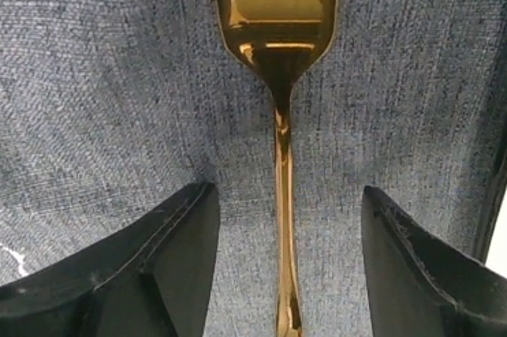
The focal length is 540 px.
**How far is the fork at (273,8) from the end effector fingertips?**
6.1 centimetres

